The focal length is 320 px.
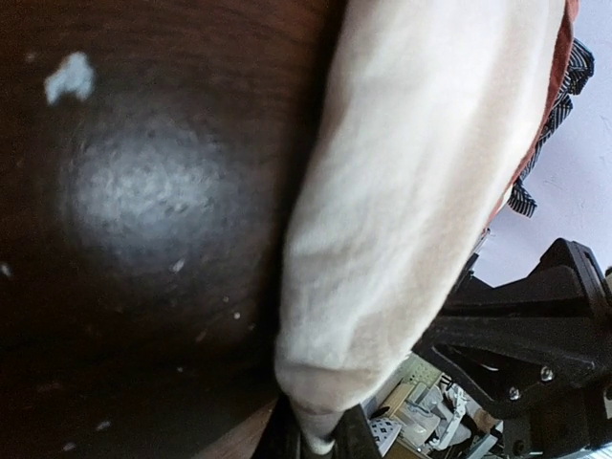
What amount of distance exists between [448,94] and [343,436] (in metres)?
0.074

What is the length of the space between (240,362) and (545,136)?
0.467 m

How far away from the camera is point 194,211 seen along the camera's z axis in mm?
39

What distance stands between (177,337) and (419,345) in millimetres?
94

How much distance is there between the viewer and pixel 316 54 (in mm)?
41

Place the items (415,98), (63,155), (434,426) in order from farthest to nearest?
(434,426) → (415,98) → (63,155)

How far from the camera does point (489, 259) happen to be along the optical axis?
2.087 ft

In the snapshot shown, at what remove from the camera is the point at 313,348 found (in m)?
0.063

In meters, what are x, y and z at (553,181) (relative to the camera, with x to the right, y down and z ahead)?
(0.463, -0.112, 0.503)

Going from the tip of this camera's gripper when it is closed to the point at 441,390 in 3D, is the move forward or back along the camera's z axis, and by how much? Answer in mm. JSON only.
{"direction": "forward", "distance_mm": 664}

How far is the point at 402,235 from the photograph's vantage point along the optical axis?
5.6 centimetres

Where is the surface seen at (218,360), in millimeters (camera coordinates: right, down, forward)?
(-20, 25, 60)

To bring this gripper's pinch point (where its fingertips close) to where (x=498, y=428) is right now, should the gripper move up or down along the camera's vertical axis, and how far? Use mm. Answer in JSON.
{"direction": "down", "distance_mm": 392}

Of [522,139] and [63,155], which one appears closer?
[63,155]

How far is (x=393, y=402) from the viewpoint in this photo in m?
0.666

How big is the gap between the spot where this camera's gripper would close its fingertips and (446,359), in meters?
0.056

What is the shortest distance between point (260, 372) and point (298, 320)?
0.029 m

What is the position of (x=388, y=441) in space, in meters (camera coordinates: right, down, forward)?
(0.146, 0.402, 0.542)

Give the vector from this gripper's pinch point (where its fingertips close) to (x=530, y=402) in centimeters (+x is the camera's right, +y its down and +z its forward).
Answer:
(9.2, 1.8, 1.2)

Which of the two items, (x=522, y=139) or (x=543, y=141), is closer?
(x=522, y=139)

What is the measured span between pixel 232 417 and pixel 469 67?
0.334 feet

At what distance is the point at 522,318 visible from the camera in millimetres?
99

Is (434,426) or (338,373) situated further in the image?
(434,426)

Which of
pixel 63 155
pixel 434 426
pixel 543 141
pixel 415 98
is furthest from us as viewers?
pixel 434 426

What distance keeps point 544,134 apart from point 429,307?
42.3 cm

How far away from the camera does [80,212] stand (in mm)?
27

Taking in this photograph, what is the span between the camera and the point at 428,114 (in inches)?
1.81
